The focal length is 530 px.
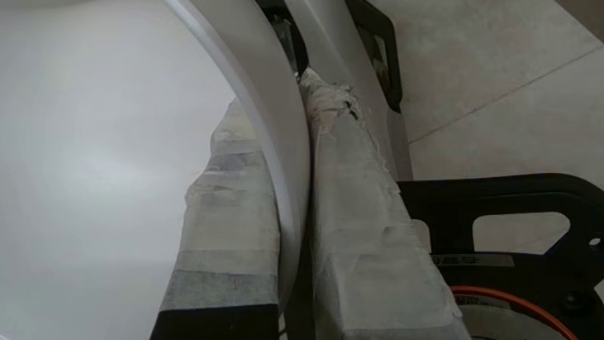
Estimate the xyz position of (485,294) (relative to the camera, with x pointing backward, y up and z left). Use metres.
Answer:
(-0.275, -0.060, -0.089)

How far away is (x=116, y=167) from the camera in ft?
0.693

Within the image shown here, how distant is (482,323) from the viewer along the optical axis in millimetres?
259

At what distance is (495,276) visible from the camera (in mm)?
285

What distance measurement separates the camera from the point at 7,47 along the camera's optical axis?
0.185m

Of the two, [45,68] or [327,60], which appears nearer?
[45,68]

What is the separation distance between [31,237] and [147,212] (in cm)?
4.7

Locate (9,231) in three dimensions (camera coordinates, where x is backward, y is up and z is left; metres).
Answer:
(-0.201, -0.025, 0.116)

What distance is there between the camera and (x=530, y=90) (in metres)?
1.050

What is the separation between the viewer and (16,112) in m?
0.196

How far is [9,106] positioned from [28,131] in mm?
12

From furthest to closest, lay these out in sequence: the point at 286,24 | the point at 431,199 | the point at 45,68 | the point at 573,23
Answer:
the point at 573,23, the point at 286,24, the point at 431,199, the point at 45,68

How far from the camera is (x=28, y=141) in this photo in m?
0.202

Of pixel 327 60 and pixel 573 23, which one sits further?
pixel 573 23

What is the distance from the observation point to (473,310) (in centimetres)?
26.9

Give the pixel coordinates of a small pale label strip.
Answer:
[470, 259]

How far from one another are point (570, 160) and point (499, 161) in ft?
0.424

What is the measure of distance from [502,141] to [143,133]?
102.0 centimetres
